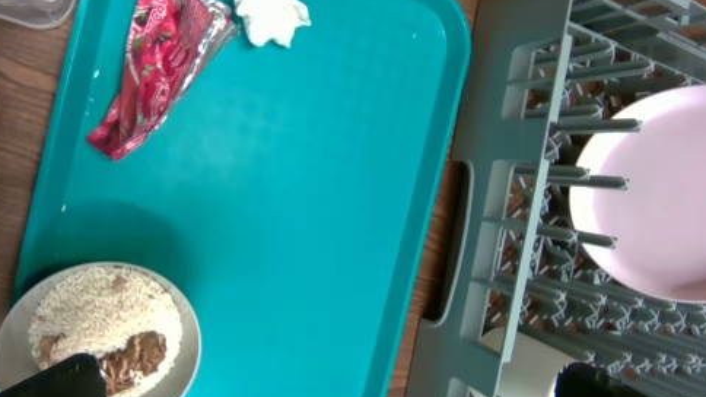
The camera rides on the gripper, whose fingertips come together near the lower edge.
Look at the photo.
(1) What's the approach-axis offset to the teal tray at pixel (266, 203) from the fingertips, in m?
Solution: 0.273 meters
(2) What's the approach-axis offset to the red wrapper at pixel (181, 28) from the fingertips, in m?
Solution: 0.270 meters
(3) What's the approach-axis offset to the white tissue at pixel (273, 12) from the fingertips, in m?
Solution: 0.296 meters
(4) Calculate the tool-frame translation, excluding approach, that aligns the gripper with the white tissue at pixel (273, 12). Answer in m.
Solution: Left 0.041 meters, up 0.052 meters
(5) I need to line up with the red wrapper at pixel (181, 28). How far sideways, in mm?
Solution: Left 101 millimeters
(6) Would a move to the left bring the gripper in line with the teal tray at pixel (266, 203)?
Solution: Yes
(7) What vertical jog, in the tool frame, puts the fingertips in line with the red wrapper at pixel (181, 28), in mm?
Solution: Up 44 millimeters
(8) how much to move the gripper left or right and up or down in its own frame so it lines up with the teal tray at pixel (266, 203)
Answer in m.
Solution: Left 0.052 meters, down 0.088 meters
